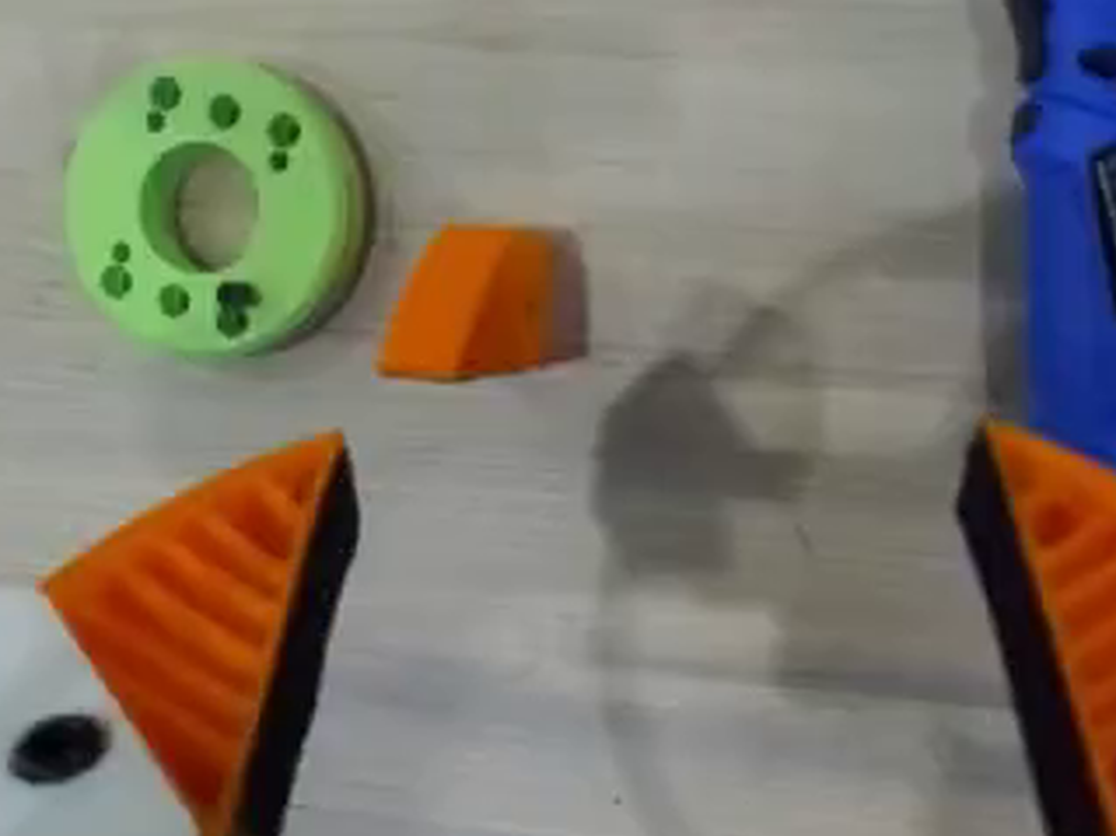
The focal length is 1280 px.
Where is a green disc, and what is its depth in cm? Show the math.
Location: (197, 110)
Edges: (68, 208), (362, 208)
Size in pixels = 362 − 68 = 294 px
Real size ≈ 8.9 cm
Depth = focal length × real size ÷ size in pixels = 1280 × 8.9 ÷ 294 = 38.7 cm
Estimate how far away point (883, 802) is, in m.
0.370
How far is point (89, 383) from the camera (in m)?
0.401
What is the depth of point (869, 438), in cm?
36.4
